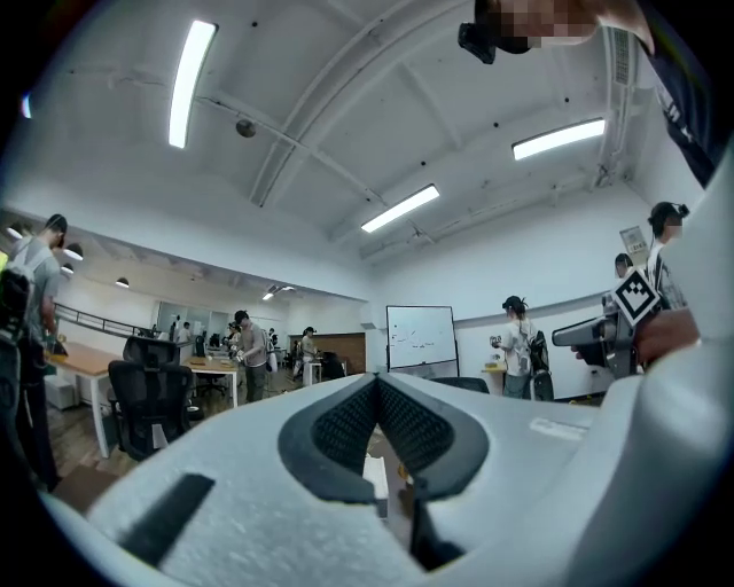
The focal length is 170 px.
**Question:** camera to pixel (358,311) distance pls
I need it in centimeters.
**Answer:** Roughly 452.2 cm from the viewpoint.

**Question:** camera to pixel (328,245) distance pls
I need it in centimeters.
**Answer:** Roughly 345.9 cm from the viewpoint.

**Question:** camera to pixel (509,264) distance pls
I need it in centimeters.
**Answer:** Roughly 225.5 cm from the viewpoint.

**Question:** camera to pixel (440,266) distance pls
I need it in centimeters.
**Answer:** Roughly 307.2 cm from the viewpoint.

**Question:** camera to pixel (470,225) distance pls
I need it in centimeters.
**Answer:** Roughly 275.0 cm from the viewpoint.

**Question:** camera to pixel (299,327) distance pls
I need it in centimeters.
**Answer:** Roughly 601.6 cm from the viewpoint.

